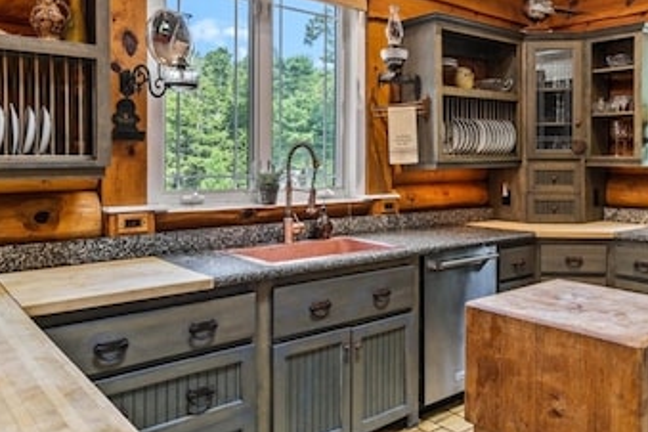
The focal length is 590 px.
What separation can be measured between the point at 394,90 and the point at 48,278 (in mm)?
2114

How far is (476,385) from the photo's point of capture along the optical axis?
1.95m

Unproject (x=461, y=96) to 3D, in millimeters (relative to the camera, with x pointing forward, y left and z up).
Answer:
(3412, -830, 719)

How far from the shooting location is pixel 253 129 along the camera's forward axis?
3097 mm

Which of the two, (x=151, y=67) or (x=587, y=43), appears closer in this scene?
(x=151, y=67)

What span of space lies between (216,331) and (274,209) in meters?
0.94

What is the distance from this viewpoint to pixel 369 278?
2.69m

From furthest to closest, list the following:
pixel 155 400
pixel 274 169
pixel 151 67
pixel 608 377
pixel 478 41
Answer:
pixel 478 41, pixel 274 169, pixel 151 67, pixel 155 400, pixel 608 377

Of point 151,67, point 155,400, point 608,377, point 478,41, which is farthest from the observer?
point 478,41

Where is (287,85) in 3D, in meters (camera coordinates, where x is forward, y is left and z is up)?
(3.19, 0.19, 0.72)

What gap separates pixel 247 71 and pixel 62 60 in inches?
39.8

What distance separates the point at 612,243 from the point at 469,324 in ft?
6.09

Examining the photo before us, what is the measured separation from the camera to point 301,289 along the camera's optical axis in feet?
8.09

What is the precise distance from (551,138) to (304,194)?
1737 millimetres

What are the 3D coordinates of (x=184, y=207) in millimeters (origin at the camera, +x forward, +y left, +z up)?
(2839, 637, 51)

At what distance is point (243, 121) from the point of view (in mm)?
3075

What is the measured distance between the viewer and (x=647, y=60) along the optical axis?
339cm

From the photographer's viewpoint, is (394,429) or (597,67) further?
(597,67)

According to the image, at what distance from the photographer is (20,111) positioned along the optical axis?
85.6 inches

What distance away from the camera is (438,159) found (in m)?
3.32

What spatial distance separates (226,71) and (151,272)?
1.14m

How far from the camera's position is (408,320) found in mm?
2848

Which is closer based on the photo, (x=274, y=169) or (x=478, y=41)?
(x=274, y=169)
